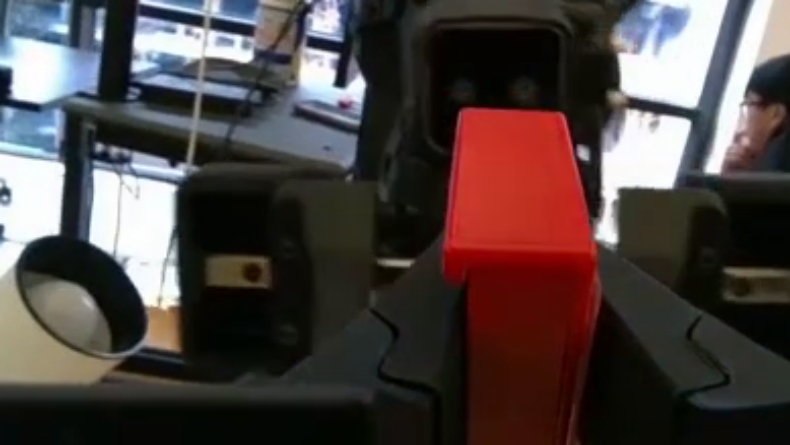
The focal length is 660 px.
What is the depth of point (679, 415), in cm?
5.8
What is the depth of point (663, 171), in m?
3.575
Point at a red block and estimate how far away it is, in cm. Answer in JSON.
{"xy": [516, 238], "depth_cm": 7.8}
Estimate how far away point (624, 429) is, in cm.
7.1
